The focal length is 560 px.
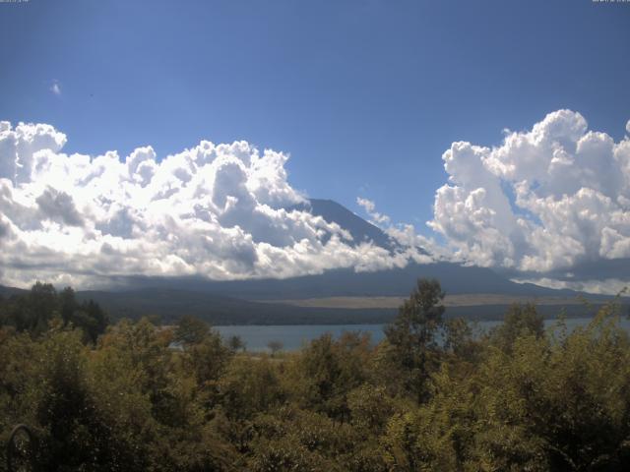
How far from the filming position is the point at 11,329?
60844 mm

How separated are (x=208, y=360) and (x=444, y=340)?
1724cm

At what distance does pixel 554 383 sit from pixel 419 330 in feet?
77.6

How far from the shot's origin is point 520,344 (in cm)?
1467

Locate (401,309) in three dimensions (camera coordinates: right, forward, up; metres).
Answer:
(5.71, 36.97, -4.86)

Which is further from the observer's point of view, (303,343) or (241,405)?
(303,343)

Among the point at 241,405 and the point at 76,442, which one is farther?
the point at 241,405

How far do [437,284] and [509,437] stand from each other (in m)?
25.7

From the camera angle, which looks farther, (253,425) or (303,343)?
(303,343)

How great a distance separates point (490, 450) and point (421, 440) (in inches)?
61.0

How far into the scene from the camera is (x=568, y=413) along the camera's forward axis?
12.3 meters

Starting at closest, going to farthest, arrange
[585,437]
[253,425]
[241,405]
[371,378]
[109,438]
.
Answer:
1. [585,437]
2. [109,438]
3. [253,425]
4. [241,405]
5. [371,378]

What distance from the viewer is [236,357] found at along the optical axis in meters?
29.7

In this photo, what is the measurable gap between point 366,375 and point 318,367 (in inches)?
138

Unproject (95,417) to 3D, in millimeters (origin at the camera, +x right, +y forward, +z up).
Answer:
(-5648, 14383, -4683)

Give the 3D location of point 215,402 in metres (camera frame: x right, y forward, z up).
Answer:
(-4.46, 24.92, -7.46)

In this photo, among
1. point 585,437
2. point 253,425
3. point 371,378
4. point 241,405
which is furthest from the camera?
point 371,378

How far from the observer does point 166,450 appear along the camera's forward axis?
16.2 m

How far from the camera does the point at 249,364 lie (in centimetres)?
2627

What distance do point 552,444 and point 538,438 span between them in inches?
19.8

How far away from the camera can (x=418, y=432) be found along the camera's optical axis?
44.7 feet

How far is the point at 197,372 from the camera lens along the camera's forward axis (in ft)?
92.5

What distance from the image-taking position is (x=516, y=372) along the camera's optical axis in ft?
43.1
